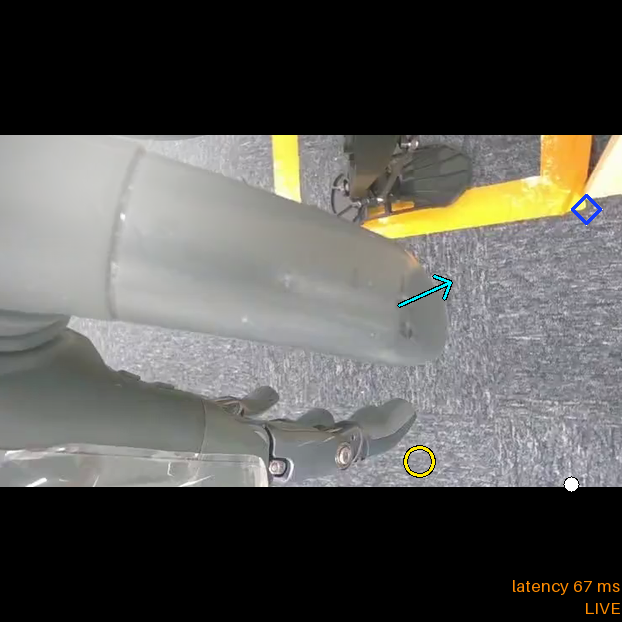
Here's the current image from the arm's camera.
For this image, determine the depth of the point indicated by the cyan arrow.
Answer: 54.3 centimetres
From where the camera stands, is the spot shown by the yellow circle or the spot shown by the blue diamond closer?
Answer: the spot shown by the blue diamond
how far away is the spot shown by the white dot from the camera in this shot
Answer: 48.3 centimetres
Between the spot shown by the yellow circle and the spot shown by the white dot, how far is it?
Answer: 20.6 centimetres
